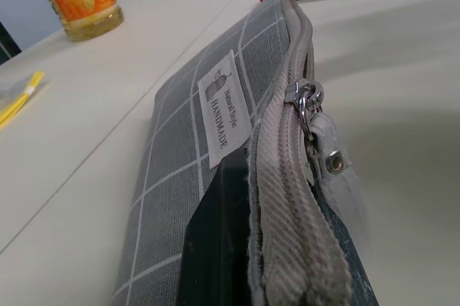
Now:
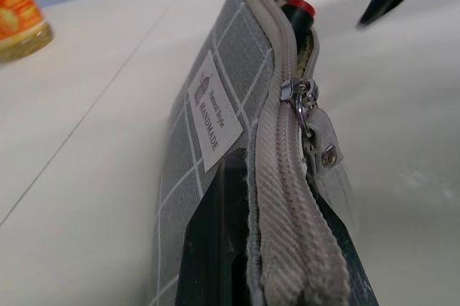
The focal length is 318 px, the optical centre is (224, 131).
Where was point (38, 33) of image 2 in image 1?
[110, 16]
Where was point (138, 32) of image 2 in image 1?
[204, 17]
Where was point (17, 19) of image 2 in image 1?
[94, 1]
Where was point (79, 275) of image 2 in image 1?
hidden
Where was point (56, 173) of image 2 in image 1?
[119, 141]
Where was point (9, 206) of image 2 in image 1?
[75, 167]
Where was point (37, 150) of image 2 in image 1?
[102, 119]
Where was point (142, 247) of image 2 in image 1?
hidden
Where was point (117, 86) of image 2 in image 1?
[182, 65]
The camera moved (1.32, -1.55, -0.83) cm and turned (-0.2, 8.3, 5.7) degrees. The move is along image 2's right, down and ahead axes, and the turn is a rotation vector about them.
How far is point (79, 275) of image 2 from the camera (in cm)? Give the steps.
In image 1: hidden, so can't triangulate
Estimated depth ≈ 16.7 cm
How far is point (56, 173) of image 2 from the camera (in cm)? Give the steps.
In image 1: (119, 141)
Lens distortion: small
With the camera's turn undone = (119, 141) rotated by (0.2, -8.3, -5.7) degrees = (67, 154)
Shift in y = 154 - 173 = -19 px
Pixels from centre = 154 - 131 = 23 px
Depth = (focal length × move down - pixels from centre × move ahead) / shift = (318 × (-1.55) - 23 × (-0.83)) / (-19) = (-492.9 - (-19.09)) / (-19) = -473.81 / (-19) = 24.9 cm
